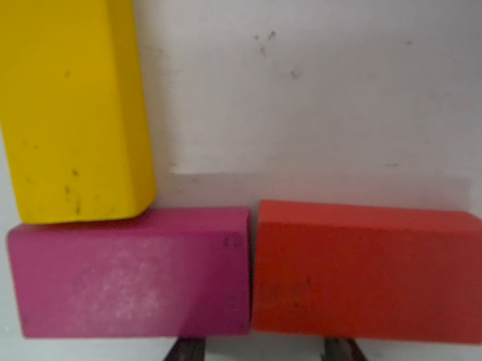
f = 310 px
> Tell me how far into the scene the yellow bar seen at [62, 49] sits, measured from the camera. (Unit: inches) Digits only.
2.8
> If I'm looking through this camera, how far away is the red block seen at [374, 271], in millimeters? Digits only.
76
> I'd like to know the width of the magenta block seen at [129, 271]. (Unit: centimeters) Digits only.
2.9
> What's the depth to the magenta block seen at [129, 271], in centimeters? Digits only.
8.0
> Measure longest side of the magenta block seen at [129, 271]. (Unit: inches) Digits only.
2.3
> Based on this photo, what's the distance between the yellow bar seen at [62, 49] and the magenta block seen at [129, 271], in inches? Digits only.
2.0
